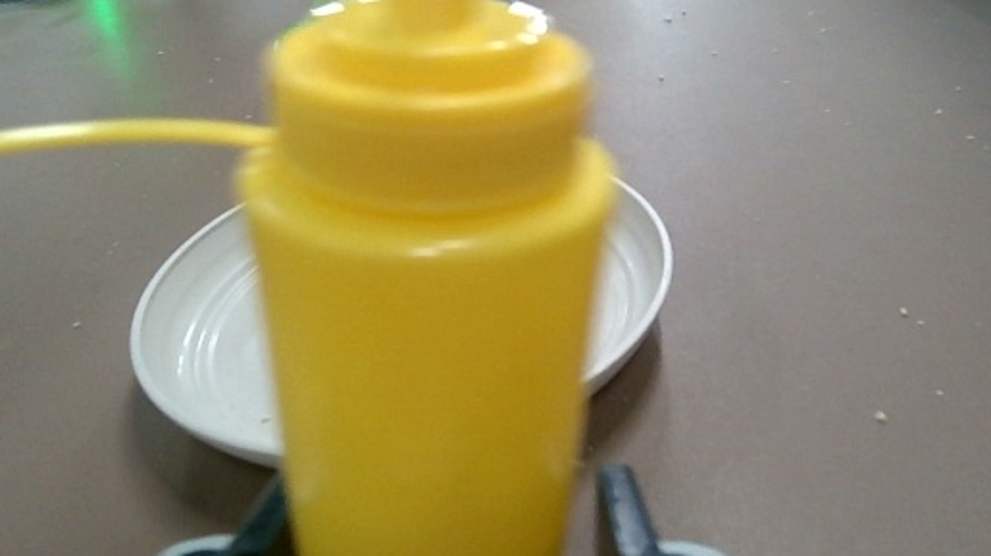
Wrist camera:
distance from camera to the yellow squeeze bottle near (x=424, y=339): 8.7 cm
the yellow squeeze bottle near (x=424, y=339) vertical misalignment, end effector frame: 5.5 cm up
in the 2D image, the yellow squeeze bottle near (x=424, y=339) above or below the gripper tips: above
